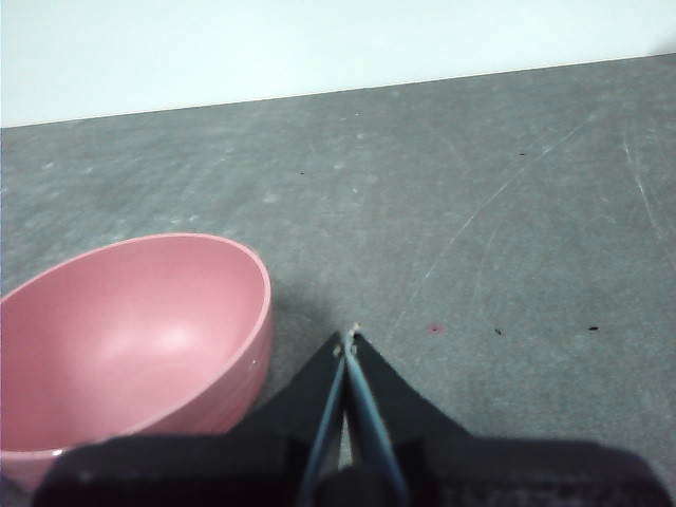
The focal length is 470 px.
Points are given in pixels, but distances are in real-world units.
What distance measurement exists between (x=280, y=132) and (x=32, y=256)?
31.8cm

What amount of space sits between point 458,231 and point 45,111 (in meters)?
0.771

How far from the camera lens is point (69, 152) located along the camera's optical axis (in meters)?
0.669

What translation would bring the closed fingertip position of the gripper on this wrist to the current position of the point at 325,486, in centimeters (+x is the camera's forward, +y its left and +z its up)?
(-6.4, 0.3, -0.8)

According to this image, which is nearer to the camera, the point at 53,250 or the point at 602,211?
the point at 602,211

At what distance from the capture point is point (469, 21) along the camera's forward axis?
67.9cm

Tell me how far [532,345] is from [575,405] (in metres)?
0.041

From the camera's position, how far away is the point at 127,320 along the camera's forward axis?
0.925 ft

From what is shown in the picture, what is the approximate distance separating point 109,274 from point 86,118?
2.133 ft

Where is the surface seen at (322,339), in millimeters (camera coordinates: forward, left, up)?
(300, 15, -55)

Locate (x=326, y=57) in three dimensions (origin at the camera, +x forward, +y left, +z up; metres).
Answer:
(0.722, 0.030, 0.294)

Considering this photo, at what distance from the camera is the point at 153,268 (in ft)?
0.924

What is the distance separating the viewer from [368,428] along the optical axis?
0.093m

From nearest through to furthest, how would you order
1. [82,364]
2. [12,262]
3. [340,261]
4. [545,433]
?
[545,433]
[82,364]
[340,261]
[12,262]

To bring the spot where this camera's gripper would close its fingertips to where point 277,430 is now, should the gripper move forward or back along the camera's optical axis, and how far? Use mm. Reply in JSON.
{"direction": "back", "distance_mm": 54}

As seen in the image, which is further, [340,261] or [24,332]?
[340,261]

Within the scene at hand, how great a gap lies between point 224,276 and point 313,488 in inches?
8.32

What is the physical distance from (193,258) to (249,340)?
0.104 metres

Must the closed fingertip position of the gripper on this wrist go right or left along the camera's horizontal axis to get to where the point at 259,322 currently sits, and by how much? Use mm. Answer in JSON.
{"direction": "left", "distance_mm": 37}

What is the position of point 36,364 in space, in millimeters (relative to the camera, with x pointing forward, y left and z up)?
(244, 158, -58)

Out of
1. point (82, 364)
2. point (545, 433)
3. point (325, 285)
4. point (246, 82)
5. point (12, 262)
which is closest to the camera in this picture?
point (545, 433)

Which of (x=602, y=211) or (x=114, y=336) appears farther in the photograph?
(x=602, y=211)

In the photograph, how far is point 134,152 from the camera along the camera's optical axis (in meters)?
0.633

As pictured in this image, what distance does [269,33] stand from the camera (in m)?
0.709

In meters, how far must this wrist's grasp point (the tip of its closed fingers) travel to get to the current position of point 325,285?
0.211

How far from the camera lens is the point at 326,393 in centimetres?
9.4

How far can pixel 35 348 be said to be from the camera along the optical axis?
0.246 meters
